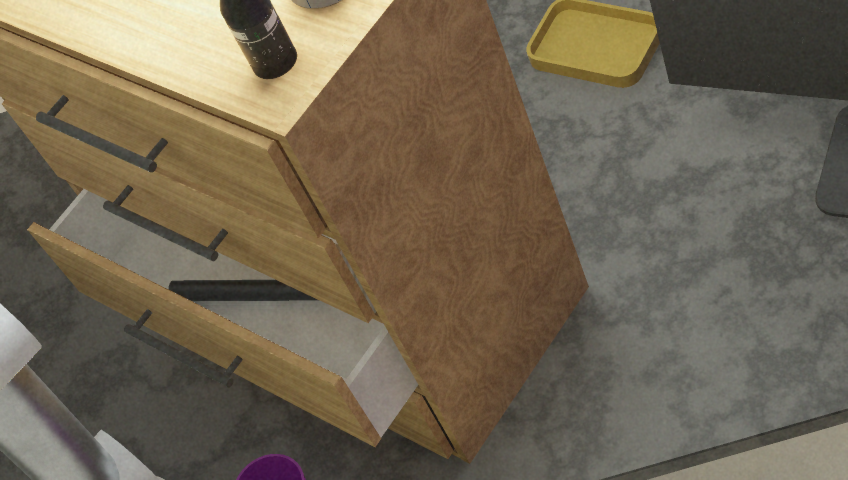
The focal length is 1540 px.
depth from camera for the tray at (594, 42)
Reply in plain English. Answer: In camera coordinates, the tray at (594, 42) has a depth of 212 centimetres.
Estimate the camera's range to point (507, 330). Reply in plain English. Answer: The z-distance from the camera to point (507, 330) is 176 centimetres.
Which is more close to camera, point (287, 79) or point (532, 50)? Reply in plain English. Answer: Of the two, point (287, 79) and point (532, 50), the one nearest the camera is point (287, 79).
